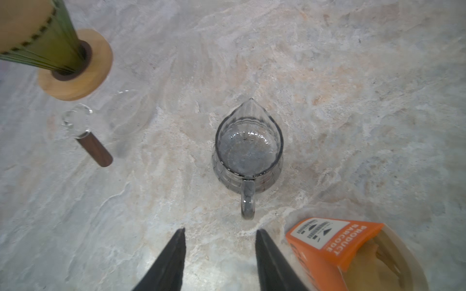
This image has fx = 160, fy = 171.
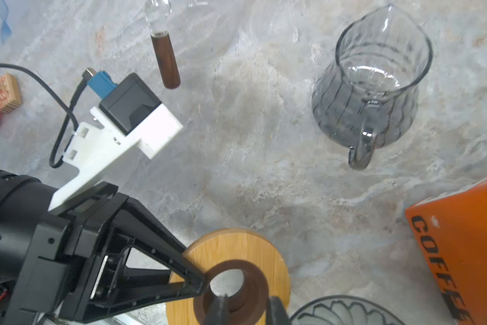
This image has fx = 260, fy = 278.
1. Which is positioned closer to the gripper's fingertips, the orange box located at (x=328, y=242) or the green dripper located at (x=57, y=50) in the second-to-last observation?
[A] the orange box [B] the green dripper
[A]
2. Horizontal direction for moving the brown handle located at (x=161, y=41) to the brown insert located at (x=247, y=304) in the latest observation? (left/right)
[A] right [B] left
[A]
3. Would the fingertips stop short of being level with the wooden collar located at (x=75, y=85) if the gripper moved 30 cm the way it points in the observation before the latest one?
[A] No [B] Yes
[A]
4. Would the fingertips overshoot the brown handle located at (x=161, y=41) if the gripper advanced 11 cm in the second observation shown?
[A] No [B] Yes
[A]
